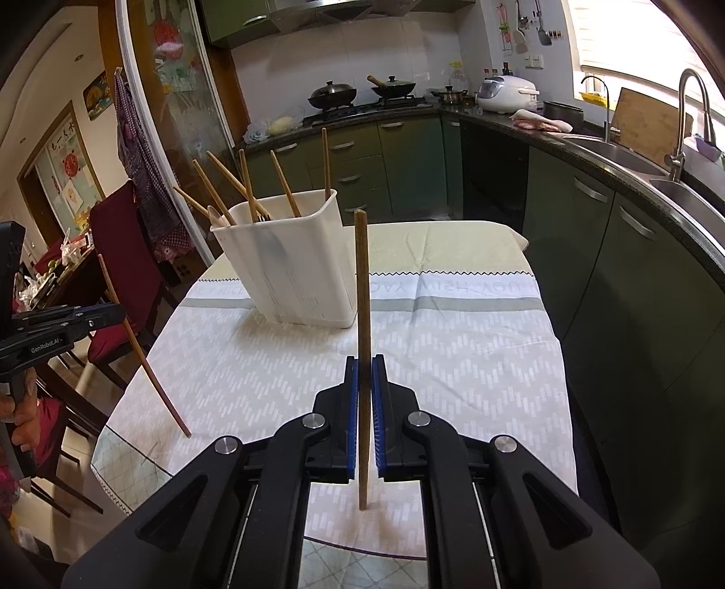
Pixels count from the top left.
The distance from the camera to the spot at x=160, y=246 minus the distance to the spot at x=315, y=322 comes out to 79.3cm.
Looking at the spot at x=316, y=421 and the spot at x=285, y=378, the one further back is the spot at x=285, y=378.
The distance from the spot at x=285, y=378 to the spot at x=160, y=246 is 130.5cm.
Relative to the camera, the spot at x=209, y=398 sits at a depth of 29.9cm.
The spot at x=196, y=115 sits 102.8cm from the camera.
